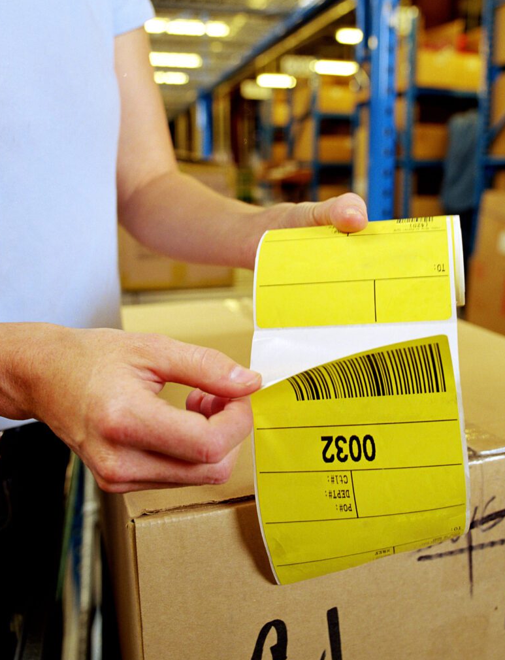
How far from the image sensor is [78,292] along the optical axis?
0.63m

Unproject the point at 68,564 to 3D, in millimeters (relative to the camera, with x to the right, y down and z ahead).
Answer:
(-332, 424, 1025)

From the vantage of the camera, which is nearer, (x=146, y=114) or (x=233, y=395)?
(x=233, y=395)

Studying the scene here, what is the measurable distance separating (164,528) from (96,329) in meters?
0.14

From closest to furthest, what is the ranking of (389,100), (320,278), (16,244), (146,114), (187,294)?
(320,278), (16,244), (146,114), (187,294), (389,100)

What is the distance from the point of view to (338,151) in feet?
18.9

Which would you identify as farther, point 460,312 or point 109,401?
point 460,312

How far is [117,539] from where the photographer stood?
19.5 inches

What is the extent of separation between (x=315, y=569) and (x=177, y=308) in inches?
29.6

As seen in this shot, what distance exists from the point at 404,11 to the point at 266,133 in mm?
3385

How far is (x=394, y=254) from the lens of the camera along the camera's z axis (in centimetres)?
42

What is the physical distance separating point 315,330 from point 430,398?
9 cm

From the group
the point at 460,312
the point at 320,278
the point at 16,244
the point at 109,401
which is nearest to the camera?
the point at 109,401

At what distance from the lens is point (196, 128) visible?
13299mm

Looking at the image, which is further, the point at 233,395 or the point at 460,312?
the point at 460,312

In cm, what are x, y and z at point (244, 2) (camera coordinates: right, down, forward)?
(-12, -519, 914)

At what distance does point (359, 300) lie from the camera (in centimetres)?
40

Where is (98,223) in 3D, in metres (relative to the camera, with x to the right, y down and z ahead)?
(-0.17, -0.12, 0.65)

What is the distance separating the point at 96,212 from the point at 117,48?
280mm

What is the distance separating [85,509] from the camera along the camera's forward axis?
4.15 ft

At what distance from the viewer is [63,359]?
357mm

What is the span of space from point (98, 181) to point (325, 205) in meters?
0.27

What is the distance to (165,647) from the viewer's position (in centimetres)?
40
